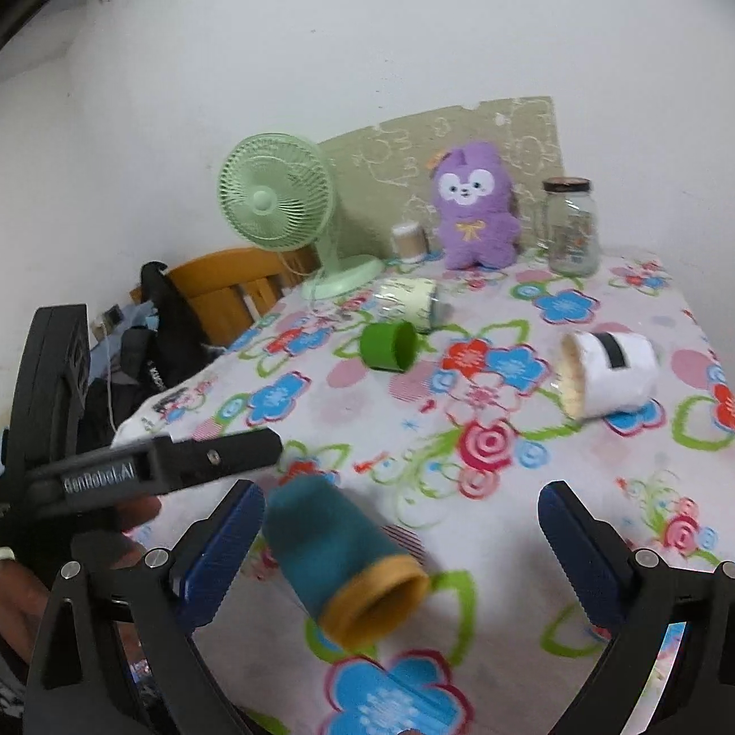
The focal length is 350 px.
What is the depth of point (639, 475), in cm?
20.1
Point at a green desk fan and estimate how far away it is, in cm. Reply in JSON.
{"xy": [276, 182], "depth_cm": 44.6}
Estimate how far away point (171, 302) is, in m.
0.897
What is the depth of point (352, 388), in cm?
37.4
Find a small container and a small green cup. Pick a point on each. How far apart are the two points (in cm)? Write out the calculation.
Small container: pixel (565, 217), depth ~ 40.4 cm
Small green cup: pixel (385, 343), depth ~ 34.7 cm
Offset in the image plane ~ 30.9 cm
Depth offset = 40.4 - 34.7 = 5.7 cm
Total distance = sqrt(offset in the image plane**2 + depth offset**2) = sqrt(30.9**2 + 5.7**2) = 31.4 cm
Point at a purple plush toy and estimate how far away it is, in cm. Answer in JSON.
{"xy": [474, 185], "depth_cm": 47.8}
